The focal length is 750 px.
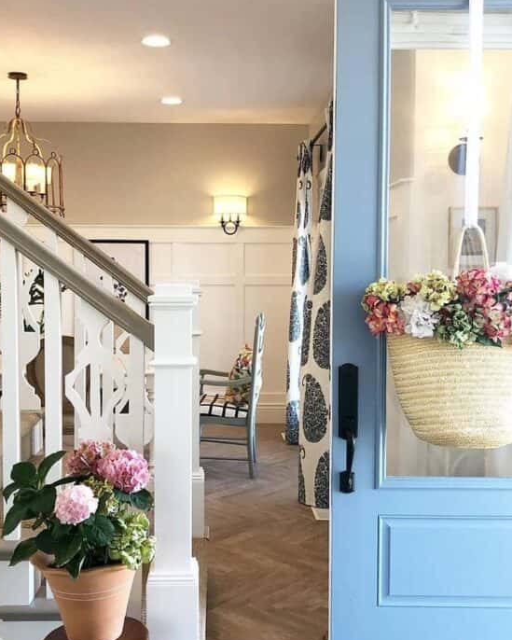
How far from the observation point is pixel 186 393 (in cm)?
210

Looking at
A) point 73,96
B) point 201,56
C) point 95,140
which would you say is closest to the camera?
point 201,56

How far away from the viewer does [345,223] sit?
8.14 feet

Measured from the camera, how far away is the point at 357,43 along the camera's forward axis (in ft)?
8.02

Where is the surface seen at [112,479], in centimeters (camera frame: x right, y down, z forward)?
(-36, 40, 188)

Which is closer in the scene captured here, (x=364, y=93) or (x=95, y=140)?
(x=364, y=93)

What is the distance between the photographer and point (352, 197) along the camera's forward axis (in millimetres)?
2476

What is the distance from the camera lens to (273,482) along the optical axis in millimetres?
4985

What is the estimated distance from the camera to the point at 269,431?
6.74 meters

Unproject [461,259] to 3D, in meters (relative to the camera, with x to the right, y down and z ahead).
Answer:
(0.68, -0.20, 2.50)

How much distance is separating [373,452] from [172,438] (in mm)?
747

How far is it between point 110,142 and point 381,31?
15.8 feet

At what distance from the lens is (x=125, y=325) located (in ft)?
7.11

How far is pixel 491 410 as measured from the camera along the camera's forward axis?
2122 mm

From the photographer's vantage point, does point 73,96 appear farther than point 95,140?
No

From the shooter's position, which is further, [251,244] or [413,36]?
[251,244]

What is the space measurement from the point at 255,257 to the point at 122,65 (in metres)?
2.59

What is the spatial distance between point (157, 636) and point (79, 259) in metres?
4.96

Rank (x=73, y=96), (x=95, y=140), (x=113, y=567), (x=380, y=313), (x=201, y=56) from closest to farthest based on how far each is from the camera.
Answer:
(x=113, y=567) < (x=380, y=313) < (x=201, y=56) < (x=73, y=96) < (x=95, y=140)

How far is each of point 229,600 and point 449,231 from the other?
1737 mm

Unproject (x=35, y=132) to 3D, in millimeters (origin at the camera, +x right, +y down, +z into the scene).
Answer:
(-2018, -1723, 6789)

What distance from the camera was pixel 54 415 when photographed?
214 cm

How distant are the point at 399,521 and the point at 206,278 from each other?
464 centimetres
